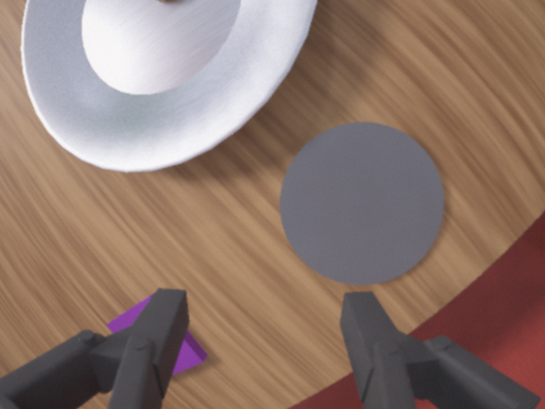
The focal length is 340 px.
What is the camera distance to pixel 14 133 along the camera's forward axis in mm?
216

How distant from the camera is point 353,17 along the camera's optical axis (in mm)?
151

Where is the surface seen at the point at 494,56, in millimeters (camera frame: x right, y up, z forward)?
(117, 75, 139)

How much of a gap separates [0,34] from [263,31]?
0.810 feet

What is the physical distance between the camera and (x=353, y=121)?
0.164m

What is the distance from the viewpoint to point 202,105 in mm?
165

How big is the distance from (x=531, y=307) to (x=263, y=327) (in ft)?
1.413

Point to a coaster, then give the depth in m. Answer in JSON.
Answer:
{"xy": [361, 203], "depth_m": 0.168}

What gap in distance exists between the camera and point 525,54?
0.134 meters

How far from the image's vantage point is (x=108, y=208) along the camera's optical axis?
20.7 cm

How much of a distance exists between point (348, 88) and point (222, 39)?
0.234ft

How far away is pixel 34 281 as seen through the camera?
9.68 inches

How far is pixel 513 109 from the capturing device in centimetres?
14.3

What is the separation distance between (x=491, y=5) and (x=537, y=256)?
1.597 feet

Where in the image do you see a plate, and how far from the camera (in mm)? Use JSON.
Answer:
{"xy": [166, 54], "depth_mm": 172}

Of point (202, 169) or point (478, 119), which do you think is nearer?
point (478, 119)

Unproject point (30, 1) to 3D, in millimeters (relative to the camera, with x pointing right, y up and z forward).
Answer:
(-166, 139, 162)
